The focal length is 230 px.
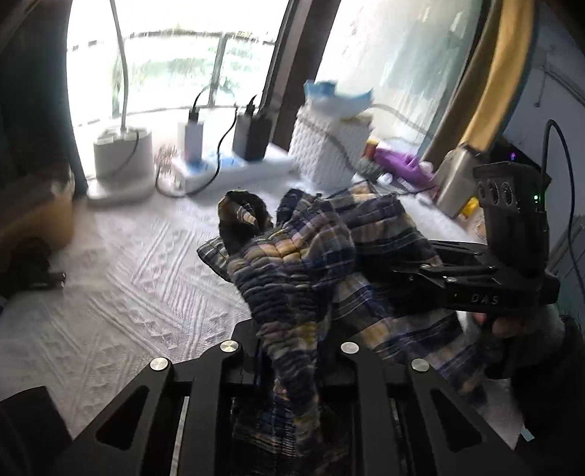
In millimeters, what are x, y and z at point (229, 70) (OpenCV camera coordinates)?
(-486, -1308, 1413)

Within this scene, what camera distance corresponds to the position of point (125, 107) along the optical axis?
0.210 metres

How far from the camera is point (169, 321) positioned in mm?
149

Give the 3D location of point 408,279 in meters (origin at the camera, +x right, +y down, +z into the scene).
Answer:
(0.085, 0.029, 0.153)

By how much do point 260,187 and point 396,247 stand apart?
0.218m

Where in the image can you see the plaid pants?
(311,259)

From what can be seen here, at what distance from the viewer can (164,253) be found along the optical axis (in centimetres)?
19.4

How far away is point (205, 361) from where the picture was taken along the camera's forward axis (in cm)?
6.8

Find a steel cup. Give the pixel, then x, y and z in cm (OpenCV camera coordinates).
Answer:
(456, 184), at (33.5, -11.3, 38.1)

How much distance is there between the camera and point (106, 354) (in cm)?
10.9

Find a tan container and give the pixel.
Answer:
(33, 222)

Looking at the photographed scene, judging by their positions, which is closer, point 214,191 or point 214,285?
point 214,285

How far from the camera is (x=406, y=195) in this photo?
0.436 m

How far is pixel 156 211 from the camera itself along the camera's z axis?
0.765 ft

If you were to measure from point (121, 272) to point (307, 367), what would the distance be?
180 millimetres

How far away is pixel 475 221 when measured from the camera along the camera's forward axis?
380mm

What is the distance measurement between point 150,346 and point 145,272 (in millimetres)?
70

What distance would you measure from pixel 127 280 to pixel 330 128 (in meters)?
0.300

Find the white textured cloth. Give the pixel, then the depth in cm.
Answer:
(123, 289), 15.2 cm

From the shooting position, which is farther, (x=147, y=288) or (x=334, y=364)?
(x=147, y=288)
